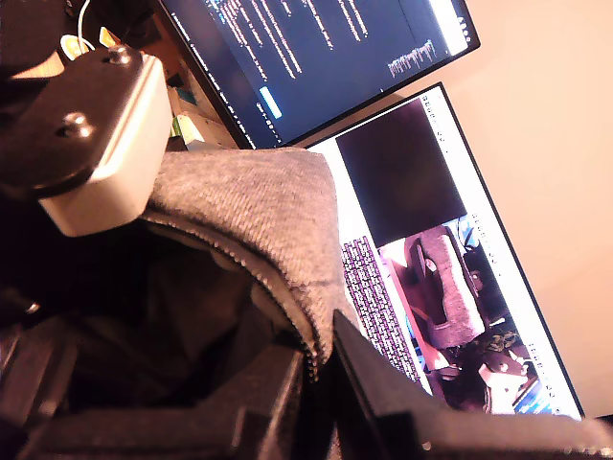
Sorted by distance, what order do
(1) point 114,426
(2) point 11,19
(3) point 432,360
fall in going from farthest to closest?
(3) point 432,360 > (2) point 11,19 > (1) point 114,426

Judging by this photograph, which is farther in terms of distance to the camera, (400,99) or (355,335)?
(400,99)

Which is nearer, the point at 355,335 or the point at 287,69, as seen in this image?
the point at 355,335

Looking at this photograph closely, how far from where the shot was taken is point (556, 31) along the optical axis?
1.967 feet

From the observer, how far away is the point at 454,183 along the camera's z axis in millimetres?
580

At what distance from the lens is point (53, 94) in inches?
4.74

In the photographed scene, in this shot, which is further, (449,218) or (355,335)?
(449,218)

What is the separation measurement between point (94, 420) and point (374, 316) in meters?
0.567

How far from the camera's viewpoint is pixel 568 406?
0.526 metres

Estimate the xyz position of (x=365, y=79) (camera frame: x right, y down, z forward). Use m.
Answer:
(0.073, -0.212, 0.601)

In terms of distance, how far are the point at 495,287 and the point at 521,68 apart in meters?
0.315

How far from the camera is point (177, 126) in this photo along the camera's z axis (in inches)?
26.96

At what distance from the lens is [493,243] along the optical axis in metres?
0.562

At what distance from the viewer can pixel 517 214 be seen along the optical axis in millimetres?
645

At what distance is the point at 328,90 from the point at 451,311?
34.8cm

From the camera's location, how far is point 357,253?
615 millimetres

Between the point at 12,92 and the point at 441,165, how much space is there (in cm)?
53.7

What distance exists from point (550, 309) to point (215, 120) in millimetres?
612

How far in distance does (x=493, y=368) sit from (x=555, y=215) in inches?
9.65

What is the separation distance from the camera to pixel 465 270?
1.873 feet

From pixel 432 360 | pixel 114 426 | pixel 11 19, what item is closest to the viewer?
pixel 114 426

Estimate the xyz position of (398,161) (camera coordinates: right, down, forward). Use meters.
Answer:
(0.120, -0.099, 0.603)

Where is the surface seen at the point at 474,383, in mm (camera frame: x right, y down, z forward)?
(208, 194, 559)
